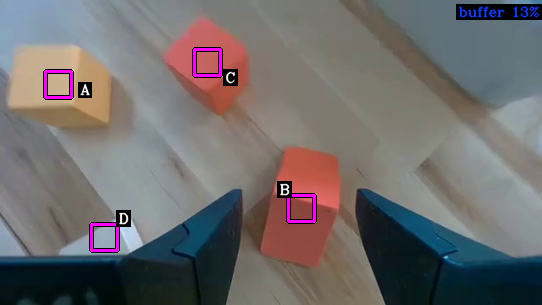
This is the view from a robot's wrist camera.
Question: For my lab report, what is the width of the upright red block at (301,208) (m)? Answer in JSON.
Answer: {"value_m": 0.030}

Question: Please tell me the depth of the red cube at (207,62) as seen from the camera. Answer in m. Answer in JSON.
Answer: {"value_m": 0.128}

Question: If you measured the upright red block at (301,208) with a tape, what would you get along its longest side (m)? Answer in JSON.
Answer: {"value_m": 0.058}

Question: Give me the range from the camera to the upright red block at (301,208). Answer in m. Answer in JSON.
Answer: {"value_m": 0.120}

